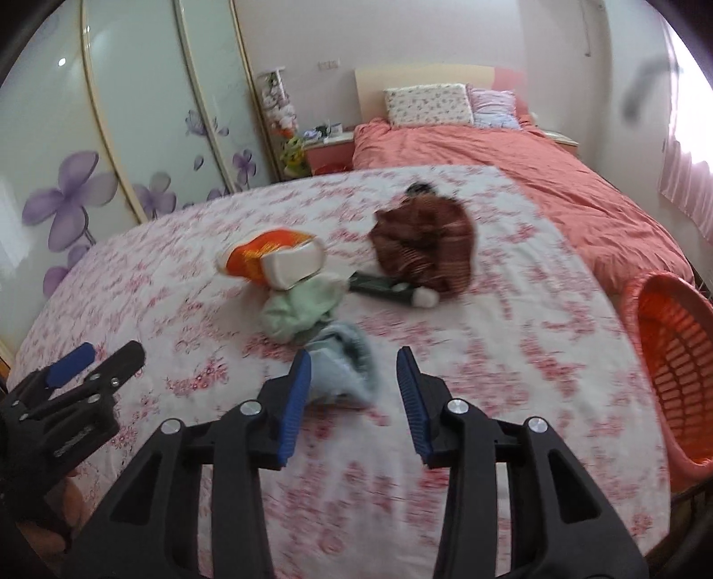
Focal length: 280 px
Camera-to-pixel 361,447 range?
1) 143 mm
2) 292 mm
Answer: 1)
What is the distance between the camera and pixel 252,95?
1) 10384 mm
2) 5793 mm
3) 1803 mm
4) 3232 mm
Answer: 3)
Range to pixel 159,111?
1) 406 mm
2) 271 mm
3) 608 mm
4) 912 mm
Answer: 4)
